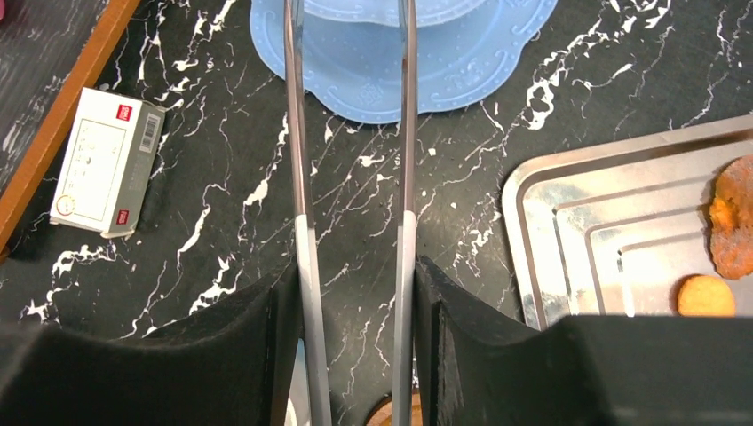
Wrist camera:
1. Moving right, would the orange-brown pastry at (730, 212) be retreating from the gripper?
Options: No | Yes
Yes
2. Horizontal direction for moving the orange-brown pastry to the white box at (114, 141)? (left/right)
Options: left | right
left
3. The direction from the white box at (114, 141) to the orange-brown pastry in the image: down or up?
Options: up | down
down
